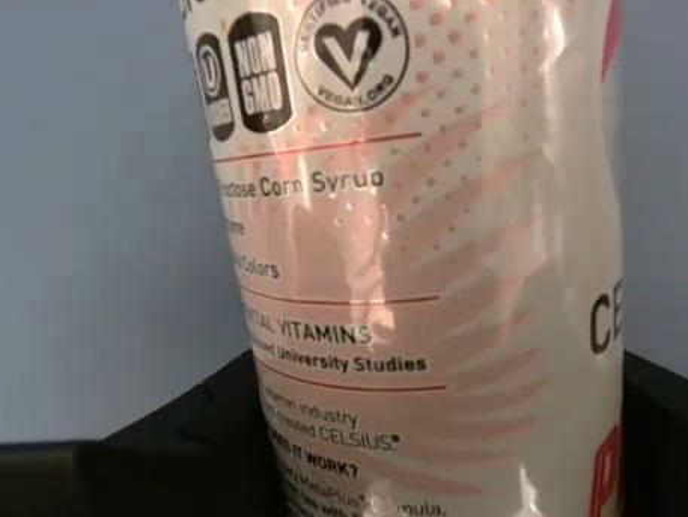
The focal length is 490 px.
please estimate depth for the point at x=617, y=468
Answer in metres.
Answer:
0.069m
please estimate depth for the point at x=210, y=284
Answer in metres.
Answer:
0.118m
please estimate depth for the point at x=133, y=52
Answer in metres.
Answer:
0.109m
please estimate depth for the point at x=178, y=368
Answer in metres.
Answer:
0.122m
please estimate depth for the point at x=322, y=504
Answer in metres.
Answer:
0.072m
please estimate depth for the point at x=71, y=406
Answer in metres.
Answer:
0.122m
